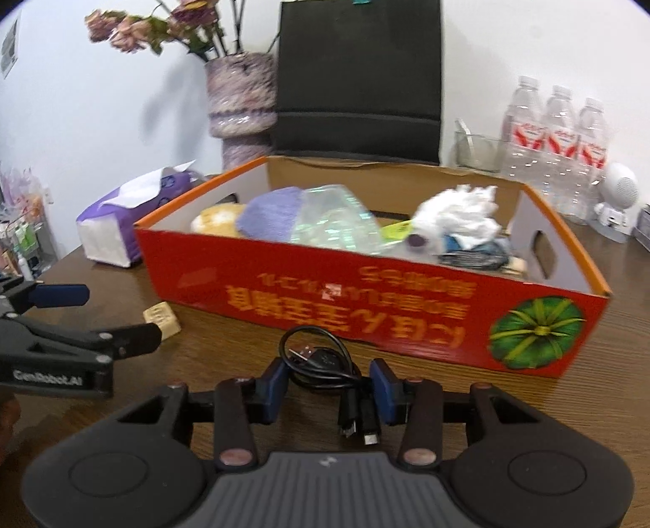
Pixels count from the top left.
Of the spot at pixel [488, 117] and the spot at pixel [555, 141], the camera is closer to the spot at pixel [555, 141].
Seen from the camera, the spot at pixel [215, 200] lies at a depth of 12.1 inches.
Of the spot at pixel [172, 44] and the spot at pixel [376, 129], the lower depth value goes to the spot at pixel [376, 129].
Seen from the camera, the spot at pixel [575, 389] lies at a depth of 5.8 inches.
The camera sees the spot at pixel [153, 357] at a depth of 7.5 inches.
